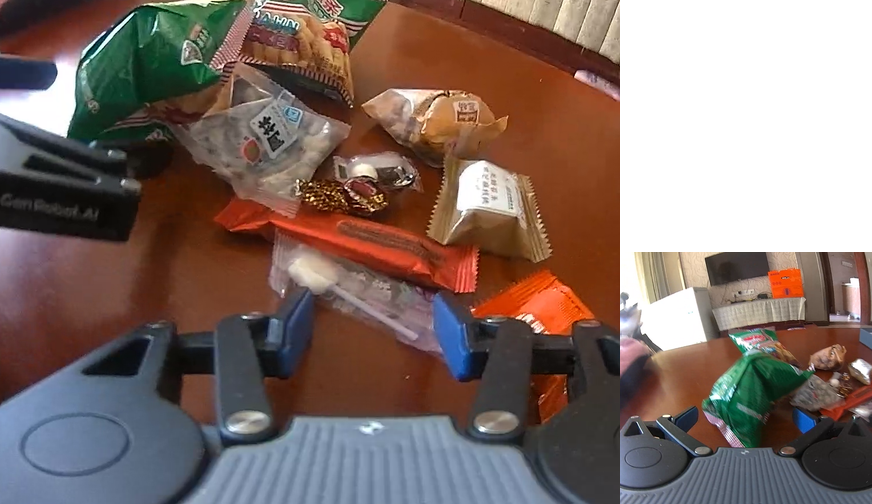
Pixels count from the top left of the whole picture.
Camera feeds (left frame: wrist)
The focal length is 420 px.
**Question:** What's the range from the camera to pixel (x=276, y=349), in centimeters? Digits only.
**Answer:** 9.3

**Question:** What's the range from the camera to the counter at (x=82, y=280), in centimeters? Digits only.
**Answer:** 17.7

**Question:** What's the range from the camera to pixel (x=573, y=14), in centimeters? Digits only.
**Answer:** 129.0

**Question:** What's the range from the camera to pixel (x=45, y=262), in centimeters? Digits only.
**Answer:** 18.0

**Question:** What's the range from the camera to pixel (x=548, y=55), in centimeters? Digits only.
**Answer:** 150.1

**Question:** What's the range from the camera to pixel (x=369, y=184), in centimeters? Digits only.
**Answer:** 21.6

